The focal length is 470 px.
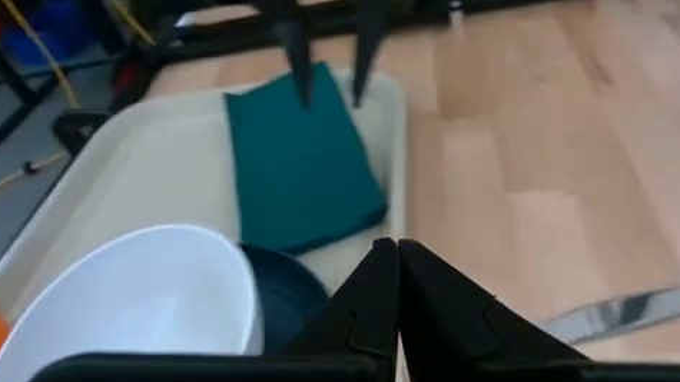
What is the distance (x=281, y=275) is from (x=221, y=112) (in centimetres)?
27.1

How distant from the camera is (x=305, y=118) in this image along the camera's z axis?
47.8 cm

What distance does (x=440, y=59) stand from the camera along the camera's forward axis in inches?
20.39

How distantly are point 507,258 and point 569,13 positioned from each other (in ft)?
1.160

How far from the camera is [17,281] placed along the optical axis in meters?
0.395

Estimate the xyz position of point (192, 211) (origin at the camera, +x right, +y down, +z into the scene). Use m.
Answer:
(-0.137, 0.018, 0.428)

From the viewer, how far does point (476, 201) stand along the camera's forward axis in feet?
1.192

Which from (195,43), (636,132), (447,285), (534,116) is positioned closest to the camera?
(447,285)

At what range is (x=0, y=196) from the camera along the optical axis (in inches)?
86.29

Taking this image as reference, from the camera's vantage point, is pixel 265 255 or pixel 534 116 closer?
pixel 265 255

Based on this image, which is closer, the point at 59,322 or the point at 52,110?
the point at 59,322

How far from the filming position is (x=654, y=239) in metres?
0.306

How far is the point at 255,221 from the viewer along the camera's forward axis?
1.296 ft

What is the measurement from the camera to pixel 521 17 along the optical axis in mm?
540

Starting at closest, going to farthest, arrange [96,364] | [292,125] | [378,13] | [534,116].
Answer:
[96,364] → [378,13] → [534,116] → [292,125]

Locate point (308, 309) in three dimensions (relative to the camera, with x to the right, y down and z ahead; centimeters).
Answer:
(-2.1, 7.9, 31.0)

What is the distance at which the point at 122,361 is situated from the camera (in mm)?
36

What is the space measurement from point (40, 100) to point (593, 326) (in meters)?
3.355

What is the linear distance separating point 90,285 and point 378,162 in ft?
0.797

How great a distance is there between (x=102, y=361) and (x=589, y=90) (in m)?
0.472

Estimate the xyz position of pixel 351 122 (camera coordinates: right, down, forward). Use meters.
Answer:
(0.011, -0.068, 0.457)

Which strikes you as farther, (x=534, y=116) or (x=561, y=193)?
(x=534, y=116)

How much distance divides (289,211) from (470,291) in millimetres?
322
